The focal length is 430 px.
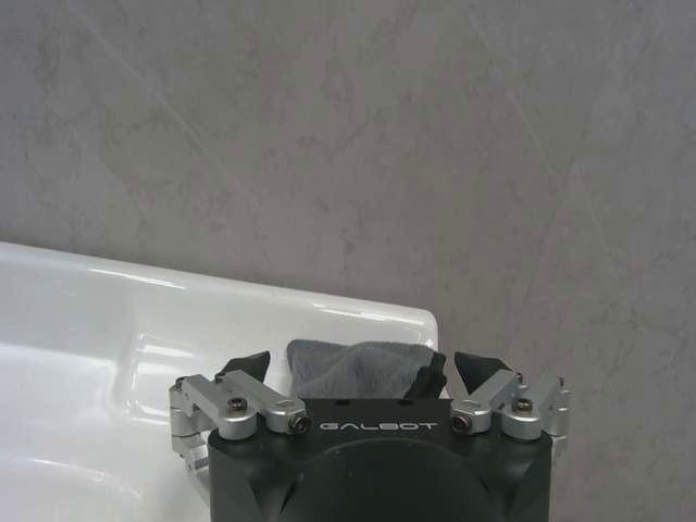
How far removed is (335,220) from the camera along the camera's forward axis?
12.53 inches

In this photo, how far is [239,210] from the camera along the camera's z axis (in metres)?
0.311

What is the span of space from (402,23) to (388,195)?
113 mm

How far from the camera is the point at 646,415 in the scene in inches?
16.12

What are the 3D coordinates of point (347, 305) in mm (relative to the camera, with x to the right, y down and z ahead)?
(4, 30, 318)

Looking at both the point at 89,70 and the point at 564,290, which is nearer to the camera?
the point at 89,70

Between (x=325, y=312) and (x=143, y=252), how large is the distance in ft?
0.478

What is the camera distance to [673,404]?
15.95 inches

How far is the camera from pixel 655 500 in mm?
452

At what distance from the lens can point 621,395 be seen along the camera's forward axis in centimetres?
39.8

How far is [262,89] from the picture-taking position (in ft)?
0.921

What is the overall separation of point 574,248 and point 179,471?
12.73 inches

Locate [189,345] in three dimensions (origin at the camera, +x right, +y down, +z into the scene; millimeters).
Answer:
(-109, 58, 302)

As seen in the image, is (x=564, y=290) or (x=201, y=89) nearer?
(x=201, y=89)

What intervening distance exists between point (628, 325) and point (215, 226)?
359 millimetres

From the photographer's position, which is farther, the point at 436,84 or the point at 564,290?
the point at 564,290

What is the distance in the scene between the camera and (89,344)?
29.8cm

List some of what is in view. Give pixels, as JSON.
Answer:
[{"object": "towel", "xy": [343, 369]}]
